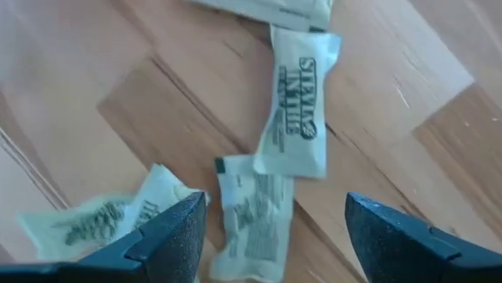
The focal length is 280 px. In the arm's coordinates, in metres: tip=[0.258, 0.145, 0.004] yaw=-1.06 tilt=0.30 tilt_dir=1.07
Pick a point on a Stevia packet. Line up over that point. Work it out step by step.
Stevia packet: pixel (253, 218)
Spot straight below the gripper: (281, 194)
Offset right in the image: about -0.012 m
Offset up in the image: about -0.012 m
Image right, in the arm's axes = (cos(yaw), sin(yaw)) = (cos(-1.06), sin(-1.06)) = (0.489, -0.872)
Image up, in the arm's axes = (-sin(yaw), cos(yaw)) = (0.872, 0.489)
Move = offset right * image right + offset up * image up = -0.012 * (0.489, -0.872) + (-0.012) * (0.872, 0.489) = (-0.016, 0.005) m
Target = tip + move = (0.258, 0.145) + (-0.016, 0.005) = (0.242, 0.150) m
Distance to move = sqrt((-0.016)^2 + 0.005^2) = 0.017 m
Lined up already (within 0.02 m)? 0.017 < 0.02, so yes
